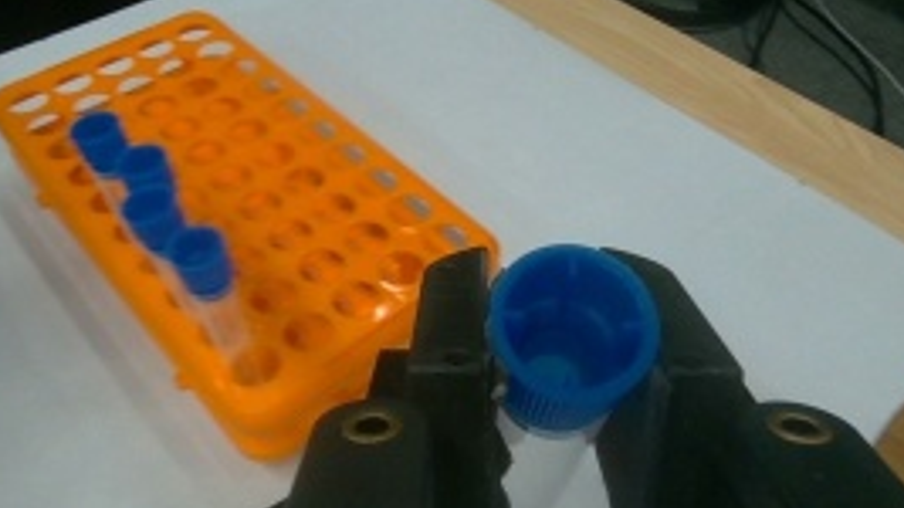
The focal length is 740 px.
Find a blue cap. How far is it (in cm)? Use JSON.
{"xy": [573, 306], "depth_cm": 8.4}
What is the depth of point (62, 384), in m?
0.309
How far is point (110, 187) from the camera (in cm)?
25.1
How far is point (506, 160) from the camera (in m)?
0.402
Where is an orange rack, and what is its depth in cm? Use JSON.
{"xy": [336, 225], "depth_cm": 30.3}
